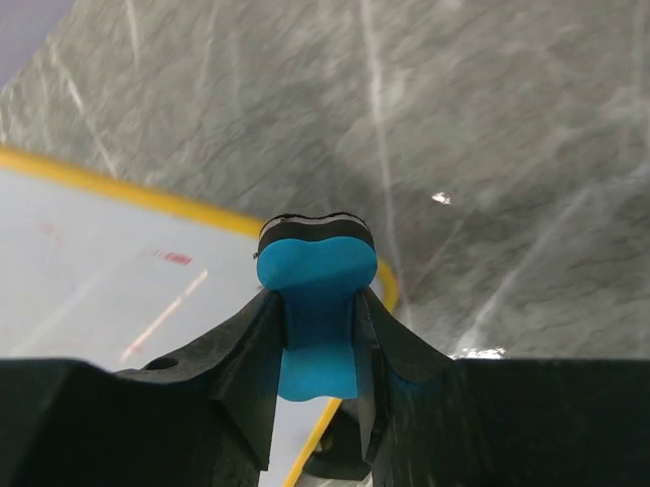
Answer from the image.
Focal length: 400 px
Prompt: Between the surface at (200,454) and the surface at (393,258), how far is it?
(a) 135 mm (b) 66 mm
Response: a

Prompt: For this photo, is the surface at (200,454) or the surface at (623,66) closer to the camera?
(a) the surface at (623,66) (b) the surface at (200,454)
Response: b

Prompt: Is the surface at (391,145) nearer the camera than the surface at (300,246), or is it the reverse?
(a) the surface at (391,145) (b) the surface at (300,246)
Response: b

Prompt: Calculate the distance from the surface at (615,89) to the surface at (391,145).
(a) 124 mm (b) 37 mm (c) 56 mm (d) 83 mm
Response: d

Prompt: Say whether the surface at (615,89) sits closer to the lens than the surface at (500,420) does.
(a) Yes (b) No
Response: b

